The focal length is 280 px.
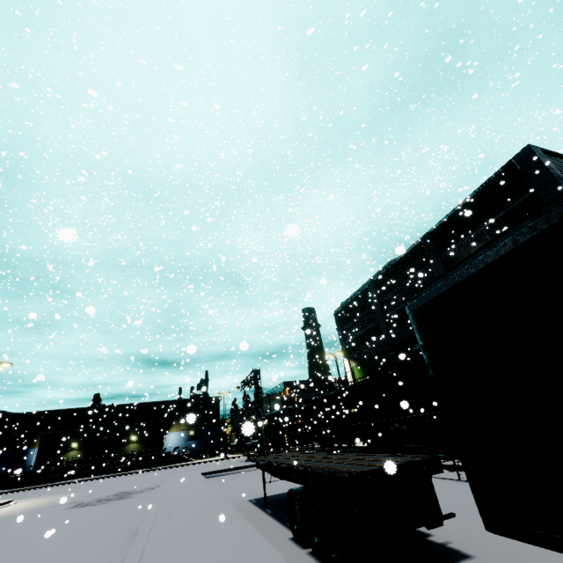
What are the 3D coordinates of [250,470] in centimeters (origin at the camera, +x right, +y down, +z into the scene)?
(-282, 1706, 2545)

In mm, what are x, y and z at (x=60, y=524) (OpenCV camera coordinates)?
(-9401, 10335, 11961)

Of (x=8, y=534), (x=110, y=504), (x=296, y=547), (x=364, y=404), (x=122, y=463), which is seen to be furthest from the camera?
(x=122, y=463)

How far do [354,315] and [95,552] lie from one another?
28.5 meters

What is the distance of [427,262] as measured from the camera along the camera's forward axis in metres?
23.1

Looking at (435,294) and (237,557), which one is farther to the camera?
(237,557)

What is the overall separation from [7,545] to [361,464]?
12743mm

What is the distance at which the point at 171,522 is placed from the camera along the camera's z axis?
852 centimetres

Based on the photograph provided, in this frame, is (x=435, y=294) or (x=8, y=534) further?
(x=8, y=534)

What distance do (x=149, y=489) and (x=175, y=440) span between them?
128 feet

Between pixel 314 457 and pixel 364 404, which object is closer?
pixel 314 457

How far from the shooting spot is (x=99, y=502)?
16.6 metres

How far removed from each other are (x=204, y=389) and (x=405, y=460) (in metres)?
4.63

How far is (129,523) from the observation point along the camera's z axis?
1043 centimetres

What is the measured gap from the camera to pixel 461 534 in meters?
6.24

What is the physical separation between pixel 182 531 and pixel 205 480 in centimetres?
1214

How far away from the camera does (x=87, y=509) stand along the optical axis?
1476 cm

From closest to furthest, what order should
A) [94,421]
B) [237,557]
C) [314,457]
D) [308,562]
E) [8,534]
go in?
[237,557]
[308,562]
[314,457]
[8,534]
[94,421]

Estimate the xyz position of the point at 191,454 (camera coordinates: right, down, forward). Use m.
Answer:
(-16.11, 30.88, 50.28)

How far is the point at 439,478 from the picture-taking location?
32.9 ft

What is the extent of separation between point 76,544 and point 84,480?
1485 inches

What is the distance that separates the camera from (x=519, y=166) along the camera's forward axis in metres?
16.7

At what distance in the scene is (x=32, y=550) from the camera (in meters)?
8.72
